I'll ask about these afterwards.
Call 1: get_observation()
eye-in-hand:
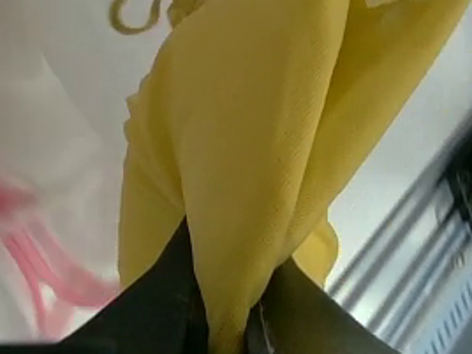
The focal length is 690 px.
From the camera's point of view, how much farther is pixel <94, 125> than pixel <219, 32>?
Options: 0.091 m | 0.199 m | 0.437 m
0.199 m
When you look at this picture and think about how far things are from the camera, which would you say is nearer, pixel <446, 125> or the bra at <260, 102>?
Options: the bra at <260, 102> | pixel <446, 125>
the bra at <260, 102>
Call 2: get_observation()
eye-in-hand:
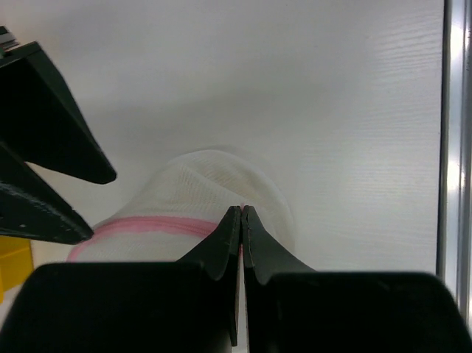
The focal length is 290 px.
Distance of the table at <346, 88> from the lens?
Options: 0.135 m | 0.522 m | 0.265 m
0.265 m
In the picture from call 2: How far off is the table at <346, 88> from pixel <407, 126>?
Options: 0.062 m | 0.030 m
0.062 m
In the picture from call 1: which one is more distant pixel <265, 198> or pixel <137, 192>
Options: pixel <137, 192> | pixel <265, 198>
pixel <137, 192>
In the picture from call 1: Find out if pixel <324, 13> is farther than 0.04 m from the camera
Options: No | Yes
Yes
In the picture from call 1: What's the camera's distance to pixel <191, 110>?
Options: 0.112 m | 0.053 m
0.112 m
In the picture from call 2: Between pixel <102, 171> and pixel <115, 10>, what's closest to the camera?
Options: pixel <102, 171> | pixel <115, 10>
pixel <102, 171>
